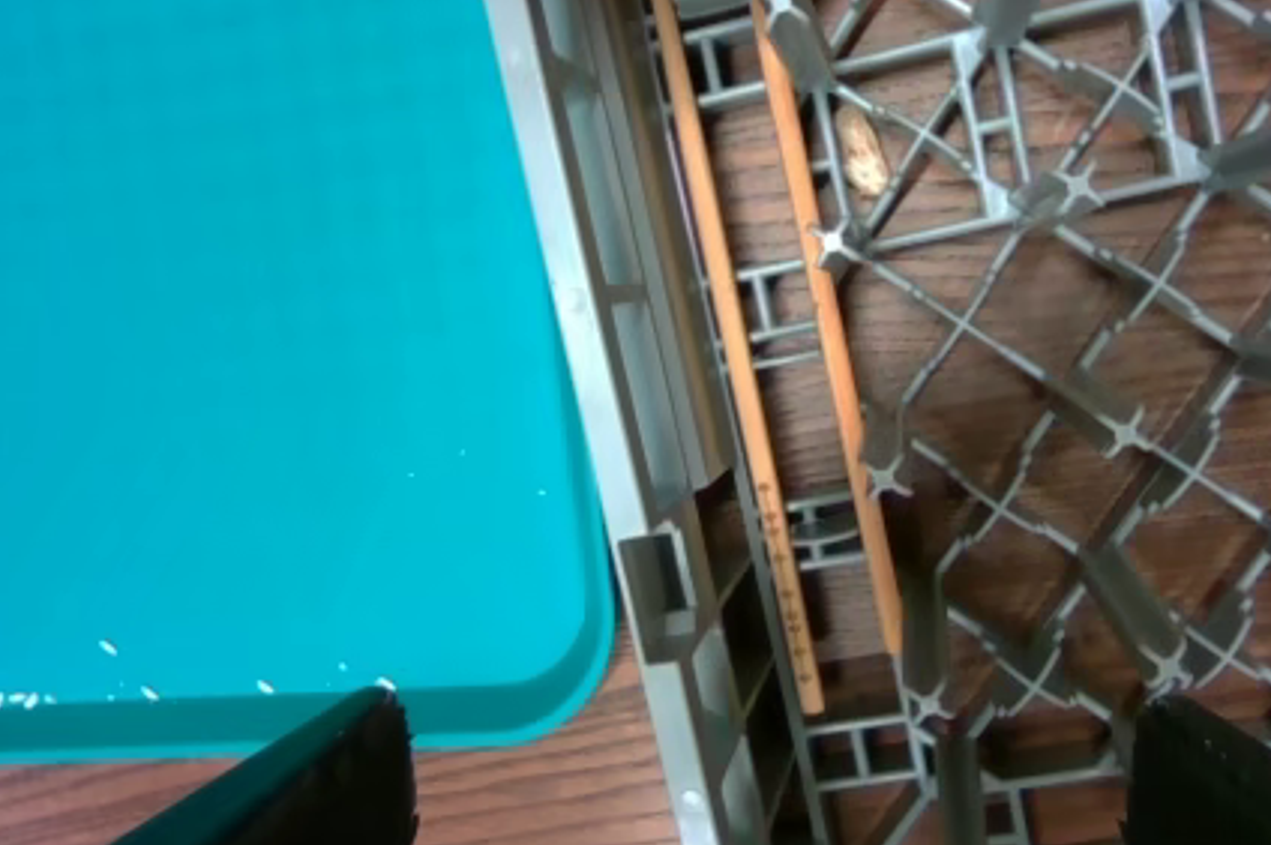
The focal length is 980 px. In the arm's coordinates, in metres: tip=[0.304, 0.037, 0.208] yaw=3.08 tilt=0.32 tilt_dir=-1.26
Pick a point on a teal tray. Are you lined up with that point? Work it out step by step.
Teal tray: pixel (208, 486)
Spot straight below the gripper: (850, 425)
Gap right in the picture ≈ -0.225 m
Gap up in the picture ≈ -0.033 m
Picture right, in the arm's axes = (cos(yaw), sin(yaw)) = (cos(3.08), sin(3.08)) = (-0.998, 0.062)
Picture up, in the arm's axes = (-sin(yaw), cos(yaw)) = (-0.062, -0.998)
Move = gap right × picture right + gap up × picture up = -0.225 × (-0.998, 0.062) + (-0.033) × (-0.062, -0.998) = (0.227, 0.019) m
Goal = tip + move = (0.304, 0.037) + (0.227, 0.019) = (0.531, 0.056) m
Length of the move = √(0.227² + 0.019²) = 0.228 m
Lined up (within 0.02 m)? 0.228 ≥ 0.02, so no
